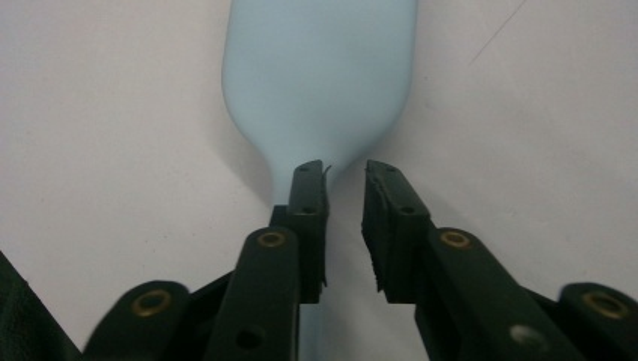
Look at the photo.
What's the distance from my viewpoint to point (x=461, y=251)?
2.7 in

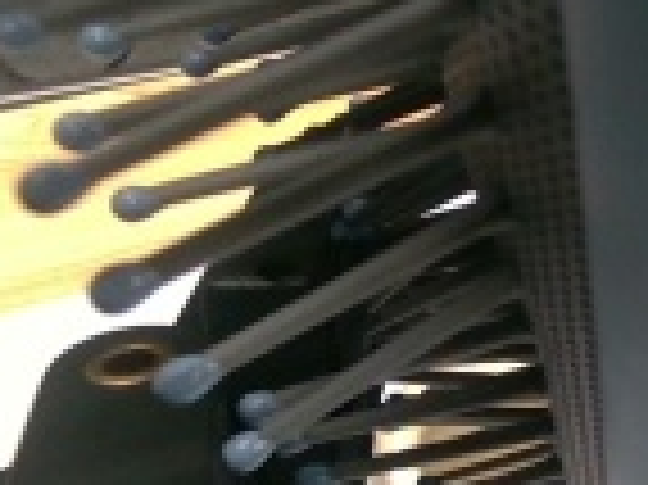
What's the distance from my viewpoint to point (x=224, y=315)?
3.4 in

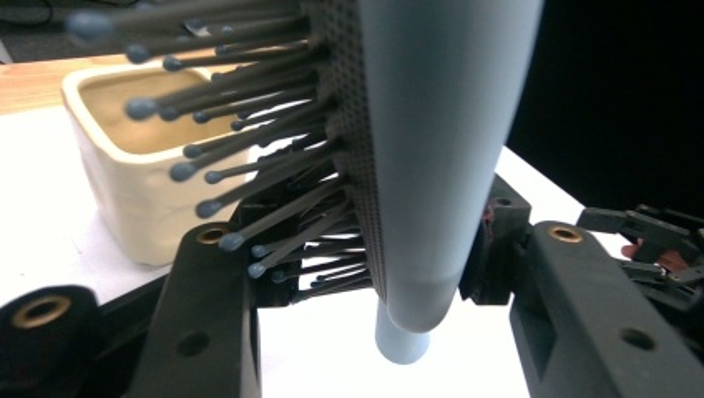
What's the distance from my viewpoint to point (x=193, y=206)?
8.6 in

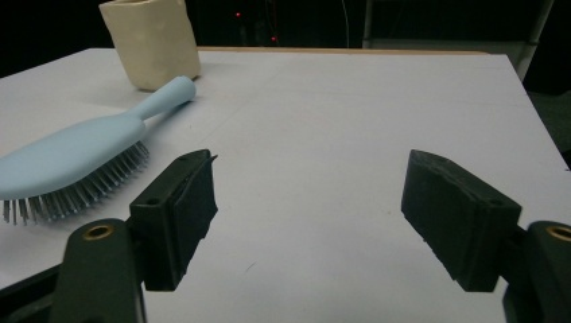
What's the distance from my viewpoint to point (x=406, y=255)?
6.3 in

